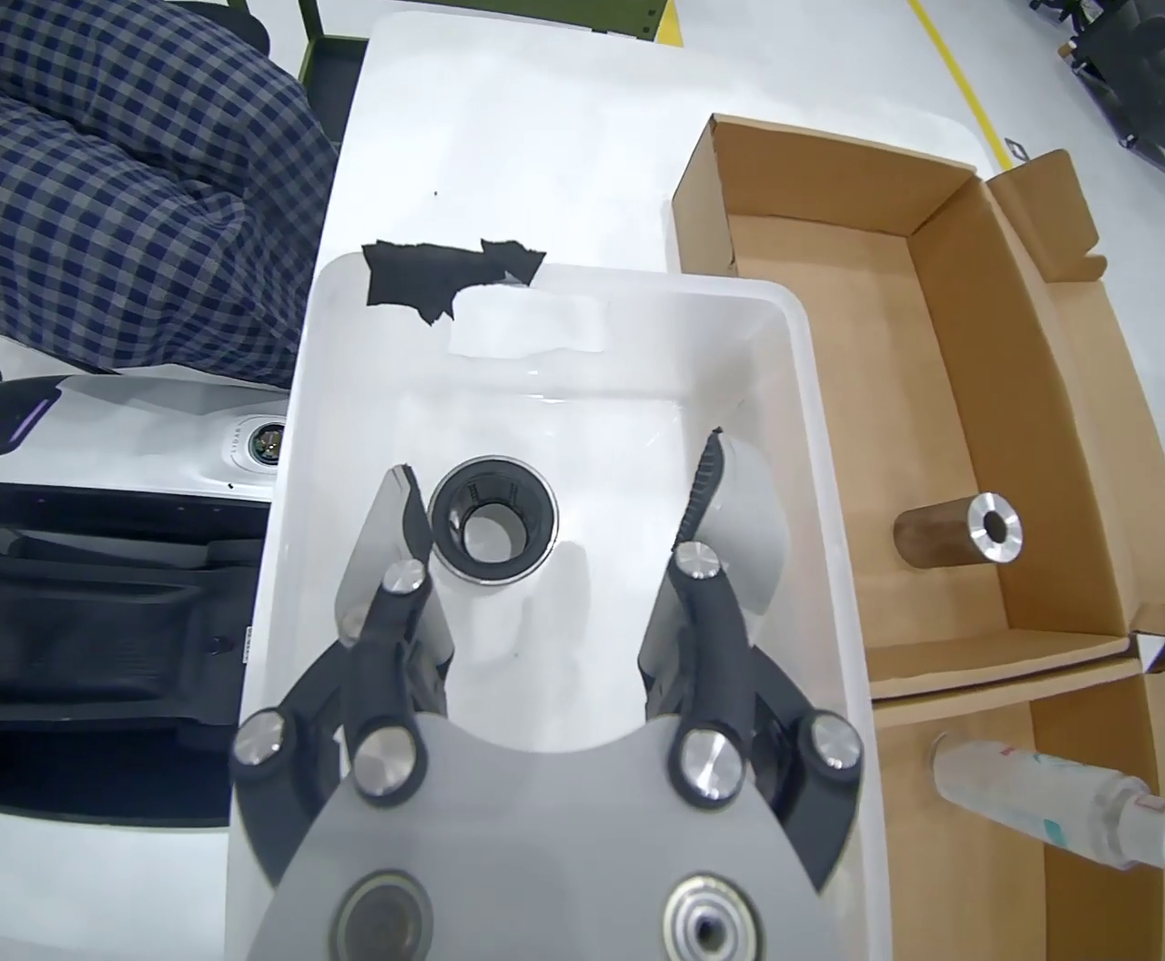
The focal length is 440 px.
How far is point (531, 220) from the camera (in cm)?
29.9
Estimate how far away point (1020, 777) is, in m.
0.19
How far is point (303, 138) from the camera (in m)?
0.42
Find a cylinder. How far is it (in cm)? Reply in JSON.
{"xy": [966, 539], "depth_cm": 22.3}
